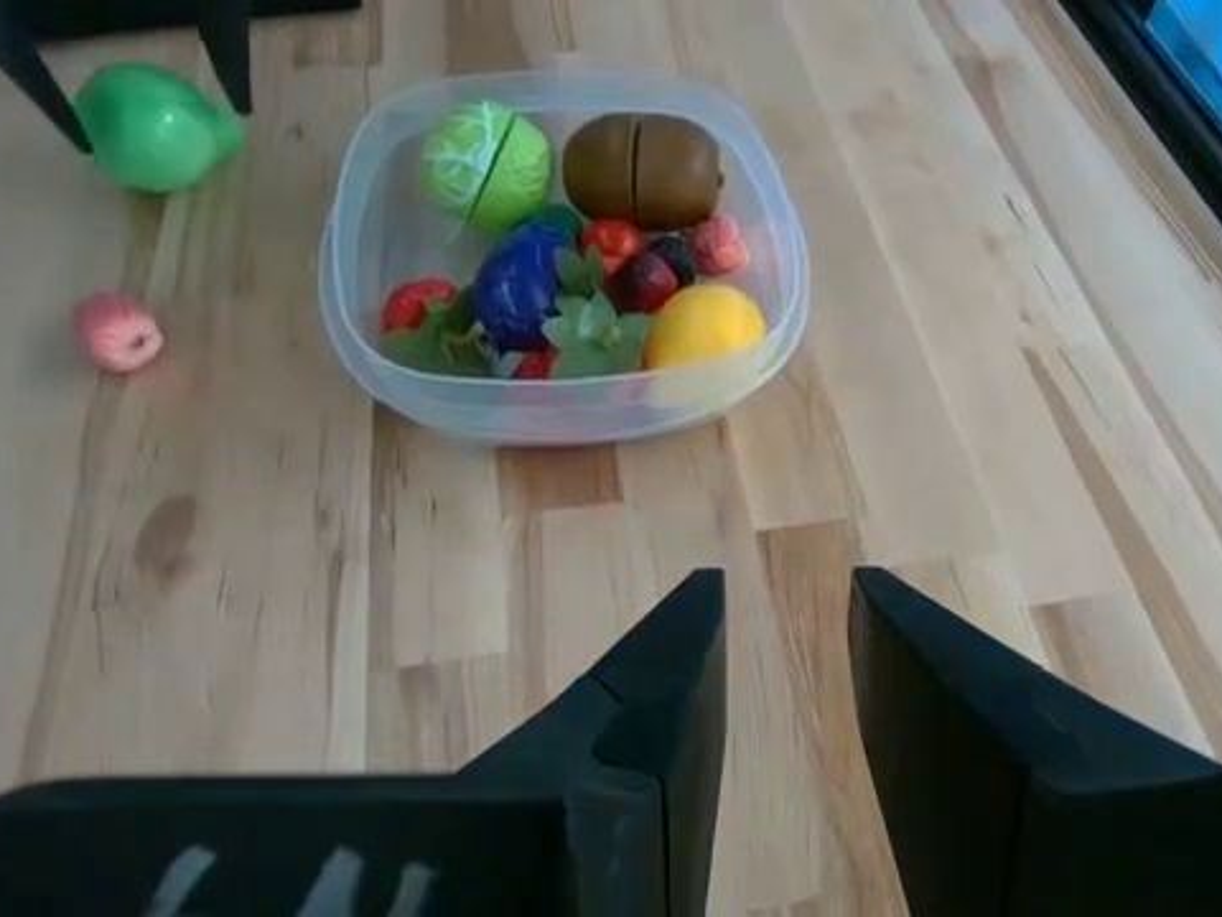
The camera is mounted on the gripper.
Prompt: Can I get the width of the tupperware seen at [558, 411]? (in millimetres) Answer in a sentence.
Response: The width across the tupperware seen at [558, 411] works out to 172 mm.

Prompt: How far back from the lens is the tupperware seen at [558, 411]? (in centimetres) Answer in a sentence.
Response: The tupperware seen at [558, 411] appears at a camera distance of 26.1 cm.

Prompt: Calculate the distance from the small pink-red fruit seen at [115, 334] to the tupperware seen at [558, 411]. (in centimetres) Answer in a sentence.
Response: The 3D distance between the small pink-red fruit seen at [115, 334] and the tupperware seen at [558, 411] comes to 17.4 cm.

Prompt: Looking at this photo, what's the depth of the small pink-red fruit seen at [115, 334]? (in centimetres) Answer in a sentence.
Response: From the lens, the small pink-red fruit seen at [115, 334] is about 29.6 cm away.

